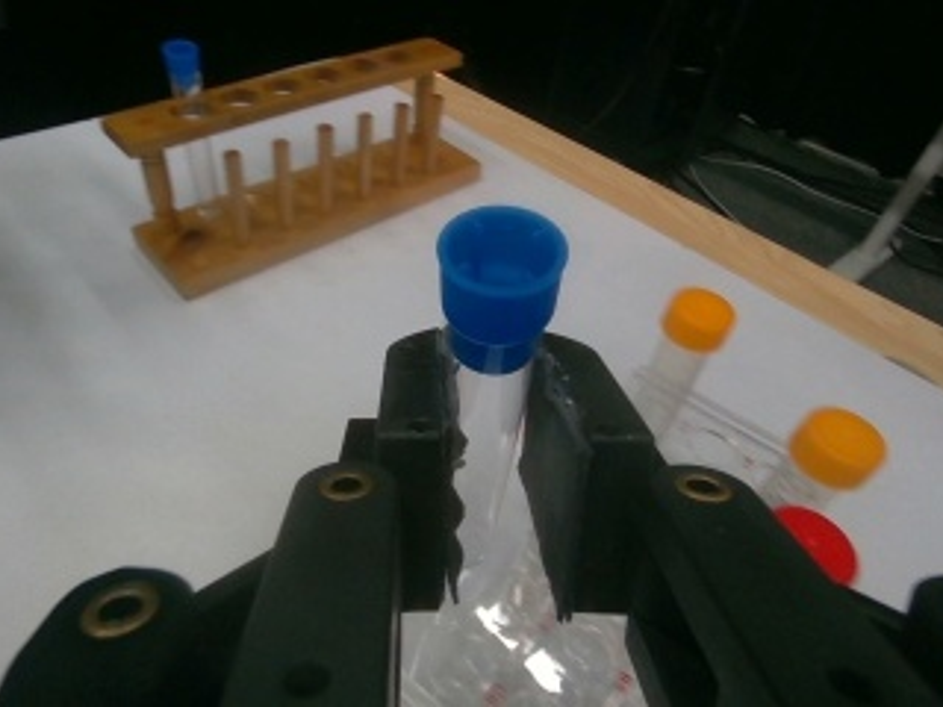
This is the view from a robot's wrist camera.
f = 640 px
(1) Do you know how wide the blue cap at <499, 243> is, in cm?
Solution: 1.2 cm
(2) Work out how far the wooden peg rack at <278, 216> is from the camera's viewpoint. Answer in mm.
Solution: 392 mm
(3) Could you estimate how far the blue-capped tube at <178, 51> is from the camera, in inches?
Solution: 12.8 in
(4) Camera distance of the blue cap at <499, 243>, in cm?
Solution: 7.0 cm
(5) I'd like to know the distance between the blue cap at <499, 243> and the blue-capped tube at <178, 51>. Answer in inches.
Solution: 12.6 in
